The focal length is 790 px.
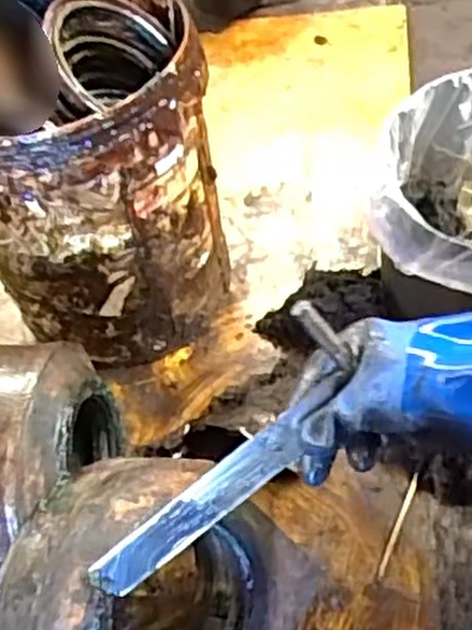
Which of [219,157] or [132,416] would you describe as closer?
[132,416]

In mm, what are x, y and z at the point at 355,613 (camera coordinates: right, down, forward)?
(115, 287, 738)

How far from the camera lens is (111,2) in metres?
0.842

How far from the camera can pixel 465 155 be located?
0.990 m

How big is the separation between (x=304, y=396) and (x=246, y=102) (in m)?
0.876

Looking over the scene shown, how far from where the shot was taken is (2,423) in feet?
2.120

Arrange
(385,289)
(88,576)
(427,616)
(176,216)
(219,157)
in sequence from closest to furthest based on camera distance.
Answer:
(88,576) < (427,616) < (176,216) < (385,289) < (219,157)

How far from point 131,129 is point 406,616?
521 mm

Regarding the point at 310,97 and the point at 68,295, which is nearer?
the point at 68,295

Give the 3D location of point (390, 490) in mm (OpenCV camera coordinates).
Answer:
(161, 182, 804)

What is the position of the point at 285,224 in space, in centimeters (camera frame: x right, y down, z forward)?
(7.0, -12.5, 112.0)

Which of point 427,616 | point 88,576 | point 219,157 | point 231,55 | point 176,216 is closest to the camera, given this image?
point 88,576

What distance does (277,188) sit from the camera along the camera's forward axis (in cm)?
117.3

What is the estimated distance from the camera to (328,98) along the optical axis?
1299 millimetres

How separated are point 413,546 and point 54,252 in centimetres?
47.0

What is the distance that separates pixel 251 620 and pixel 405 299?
1.553 ft

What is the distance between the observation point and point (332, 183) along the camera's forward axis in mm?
1160

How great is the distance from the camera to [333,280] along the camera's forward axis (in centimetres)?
96.4

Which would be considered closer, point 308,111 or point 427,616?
point 427,616

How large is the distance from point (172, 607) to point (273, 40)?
3.442 ft

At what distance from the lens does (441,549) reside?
0.764 m

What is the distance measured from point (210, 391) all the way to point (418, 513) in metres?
0.287

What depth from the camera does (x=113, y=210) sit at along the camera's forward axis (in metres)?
0.805
